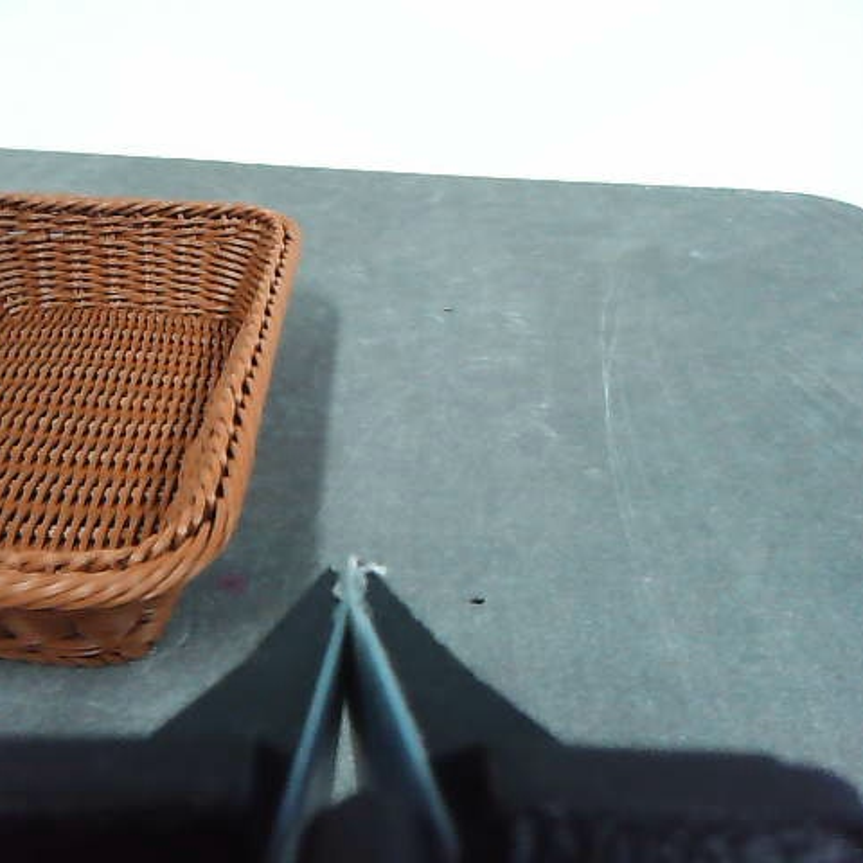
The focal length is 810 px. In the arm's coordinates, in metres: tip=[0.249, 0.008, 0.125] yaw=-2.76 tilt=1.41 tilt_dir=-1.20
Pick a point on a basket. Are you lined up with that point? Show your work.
Basket: at (17, 394)
Going straight down, the gripper lands: below the picture
Gap right in the picture ≈ -0.148 m
Gap up in the picture ≈ 0.223 m
Picture right, in the arm's axes = (cos(yaw), sin(yaw)) = (cos(-2.76), sin(-2.76)) = (-0.928, -0.372)
Picture up, in the arm's axes = (-sin(yaw), cos(yaw)) = (0.372, -0.928)
Move = gap right × picture right + gap up × picture up = -0.148 × (-0.928, -0.372) + 0.223 × (0.372, -0.928) = (0.220, -0.152) m
Target = tip + move = (0.249, 0.008) + (0.220, -0.152) = (0.469, -0.144) m
Length of the move = √(0.220² + (-0.152)²) = 0.267 m
Lined up (within 0.02 m)? 0.267 ≥ 0.02, so no
